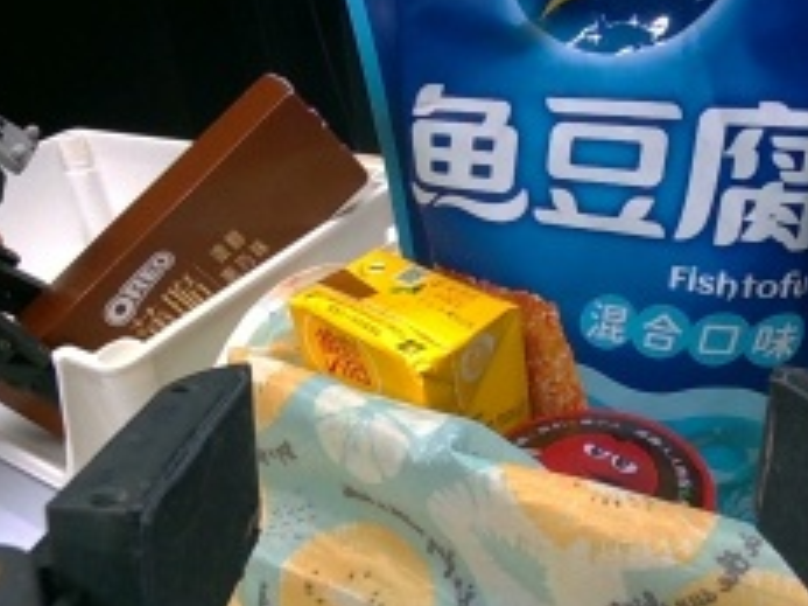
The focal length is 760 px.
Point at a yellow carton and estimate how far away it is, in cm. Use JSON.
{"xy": [407, 334], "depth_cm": 21.2}
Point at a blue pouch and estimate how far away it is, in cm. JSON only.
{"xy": [666, 110], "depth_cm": 19.7}
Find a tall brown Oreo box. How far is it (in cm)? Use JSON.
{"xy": [264, 180], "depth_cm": 33.4}
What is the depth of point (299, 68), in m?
1.59
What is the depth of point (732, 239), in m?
0.20
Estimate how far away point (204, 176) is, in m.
0.33
